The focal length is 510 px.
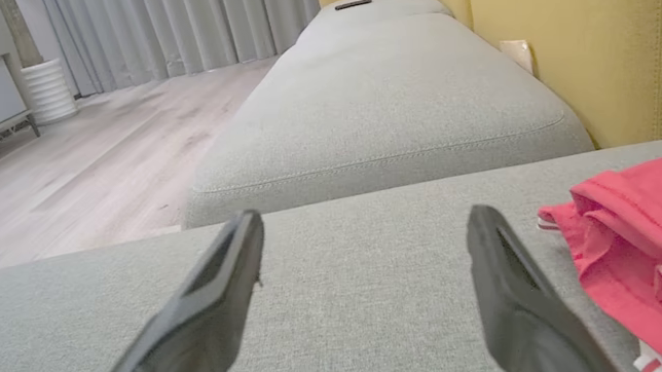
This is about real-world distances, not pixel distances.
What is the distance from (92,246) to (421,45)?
1037mm

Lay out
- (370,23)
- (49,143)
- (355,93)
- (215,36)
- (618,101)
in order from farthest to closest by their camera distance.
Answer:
(215,36) > (49,143) > (370,23) > (355,93) > (618,101)

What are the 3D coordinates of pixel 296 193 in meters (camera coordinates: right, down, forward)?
(-0.043, 0.010, 0.647)

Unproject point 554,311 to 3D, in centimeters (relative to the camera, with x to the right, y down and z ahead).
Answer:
(3.5, 2.0, 7.8)

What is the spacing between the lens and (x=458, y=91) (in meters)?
0.731

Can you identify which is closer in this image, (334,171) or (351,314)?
(351,314)

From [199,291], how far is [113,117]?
125.27 inches

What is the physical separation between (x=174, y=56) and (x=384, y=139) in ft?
11.715

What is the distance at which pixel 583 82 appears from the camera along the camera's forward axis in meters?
0.666

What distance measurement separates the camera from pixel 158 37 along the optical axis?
3.819 m

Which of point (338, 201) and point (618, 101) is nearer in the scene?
point (338, 201)

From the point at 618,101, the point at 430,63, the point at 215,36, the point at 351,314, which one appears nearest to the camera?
the point at 351,314

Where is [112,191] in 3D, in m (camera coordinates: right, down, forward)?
(-0.761, 0.020, 1.811)

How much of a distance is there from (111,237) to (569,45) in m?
1.252

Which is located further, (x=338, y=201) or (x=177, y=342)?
(x=338, y=201)

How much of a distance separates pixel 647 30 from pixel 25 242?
1675 mm

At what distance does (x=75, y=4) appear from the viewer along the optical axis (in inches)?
148.39

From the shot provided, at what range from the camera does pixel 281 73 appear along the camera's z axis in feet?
3.770

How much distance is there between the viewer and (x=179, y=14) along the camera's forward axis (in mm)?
3741

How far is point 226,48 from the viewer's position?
3820 millimetres

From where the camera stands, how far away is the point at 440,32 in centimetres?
117.1

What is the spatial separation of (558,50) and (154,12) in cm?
357.3

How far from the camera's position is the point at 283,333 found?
0.951 ft
